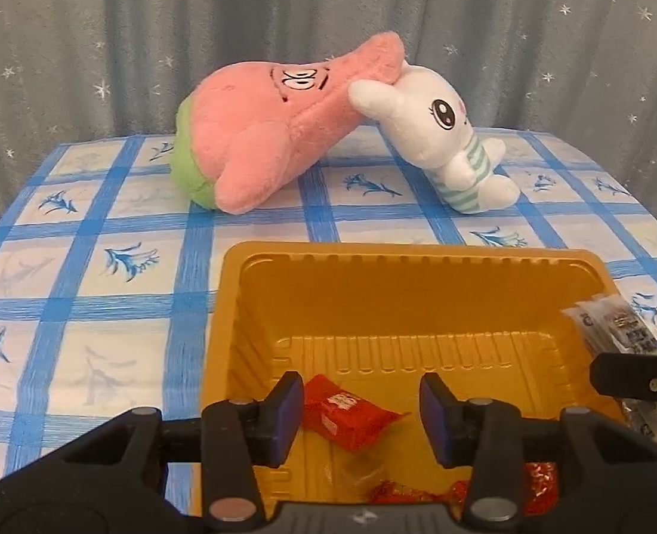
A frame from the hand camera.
Query: What's the camera's distance to the white rabbit plush located at column 447, row 135?
[1] 370 millimeters
[2] 179 millimeters
Result: [1]
Query: Does the yellow plastic tray located at column 412, row 261 appear deeper in the image than the red snack packet located at column 352, row 416?
[1] Yes
[2] No
Result: [1]
Query: How far away does the pink star plush located at column 280, row 129 sit from the point where this was shot?
[1] 365 millimeters
[2] 176 millimeters
Result: [1]
Query: What margin of depth does the surface at column 524, row 69 have over the surface at column 97, row 457?
[1] 559 millimeters
[2] 291 millimeters
Result: [1]
Query: The surface at column 122, row 220 and the surface at column 503, row 474: which one is nearer to the camera?
[1] the surface at column 122, row 220
[2] the surface at column 503, row 474
Result: [2]
Query: At what distance from the camera does the surface at column 321, row 195 appear?
[1] 456 millimeters
[2] 241 millimeters
Result: [1]
Query: What's the camera depth reading for the surface at column 203, row 97?
[1] 375 millimeters
[2] 1473 millimeters
[3] 2917 millimeters
[4] 744 millimeters
Result: [1]
